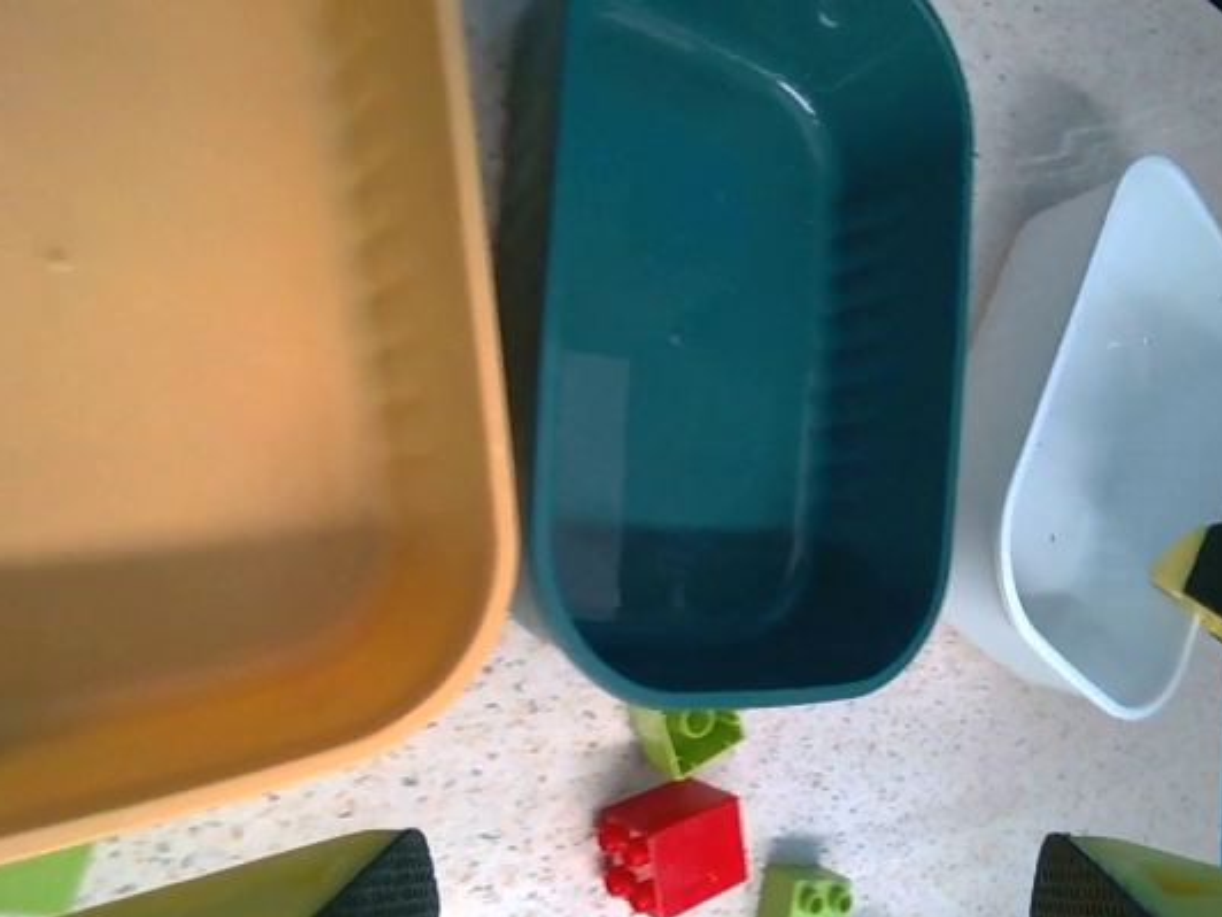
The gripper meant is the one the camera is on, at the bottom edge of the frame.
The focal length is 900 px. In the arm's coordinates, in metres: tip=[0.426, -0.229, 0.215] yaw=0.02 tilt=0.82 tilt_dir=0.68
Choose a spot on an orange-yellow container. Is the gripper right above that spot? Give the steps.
Orange-yellow container: pixel (253, 529)
Where the gripper would land: (287, 672)
Gap right in the picture ≈ -0.006 m
Gap up in the picture ≈ 0.039 m
Picture right, in the arm's axes = (cos(yaw), sin(yaw)) = (cos(0.02), sin(0.02)) = (1.000, 0.020)
Picture up, in the arm's axes = (-sin(yaw), cos(yaw)) = (-0.020, 1.000)
Move = gap right * picture right + gap up * picture up = -0.006 * (1.000, 0.020) + 0.039 * (-0.020, 1.000) = (-0.007, 0.039) m
Target = tip + move = (0.426, -0.229) + (-0.007, 0.039) = (0.419, -0.190) m
Distance to move = sqrt((-0.007)^2 + 0.039^2) = 0.040 m
Lined up (within 0.02 m)? 0.040 >= 0.02, so no
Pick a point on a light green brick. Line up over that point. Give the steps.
Light green brick: pixel (805, 906)
Where the gripper would land: (287, 672)
Gap right in the picture ≈ 0.181 m
Gap up in the picture ≈ -0.104 m
Picture right, in the arm's axes = (cos(yaw), sin(yaw)) = (cos(0.02), sin(0.02)) = (1.000, 0.020)
Picture up, in the arm's axes = (-sin(yaw), cos(yaw)) = (-0.020, 1.000)
Move = gap right * picture right + gap up * picture up = 0.181 * (1.000, 0.020) + (-0.104) * (-0.020, 1.000) = (0.183, -0.100) m
Target = tip + move = (0.426, -0.229) + (0.183, -0.100) = (0.609, -0.329) m
Distance to move = sqrt(0.183^2 + (-0.100)^2) = 0.209 m
Lined up already (within 0.02 m)? 0.209 >= 0.02, so no
